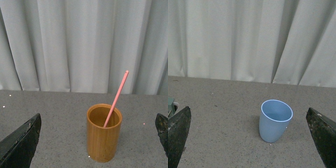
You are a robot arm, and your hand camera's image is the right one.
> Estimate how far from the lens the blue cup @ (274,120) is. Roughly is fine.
322 mm
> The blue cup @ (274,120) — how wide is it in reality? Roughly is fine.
74 mm
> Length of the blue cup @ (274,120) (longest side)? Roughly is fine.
116 mm
